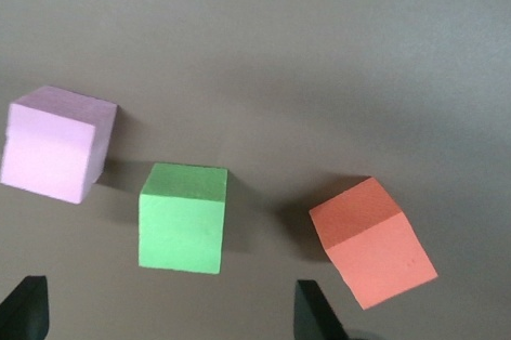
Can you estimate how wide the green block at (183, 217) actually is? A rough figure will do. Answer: roughly 0.06 m
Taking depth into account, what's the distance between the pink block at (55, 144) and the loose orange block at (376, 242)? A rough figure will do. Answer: That's roughly 0.23 m.
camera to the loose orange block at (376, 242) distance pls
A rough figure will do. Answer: 0.30 m, roughly.
